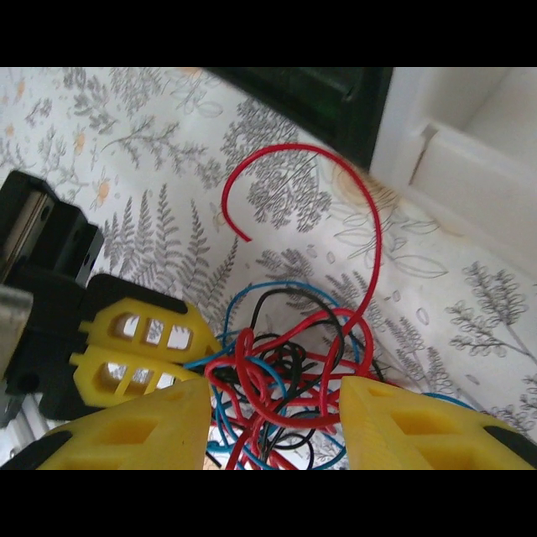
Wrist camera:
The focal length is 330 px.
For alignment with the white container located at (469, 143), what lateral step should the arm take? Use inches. right by 2.1 inches
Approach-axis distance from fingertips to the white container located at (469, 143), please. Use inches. 1.0 inches
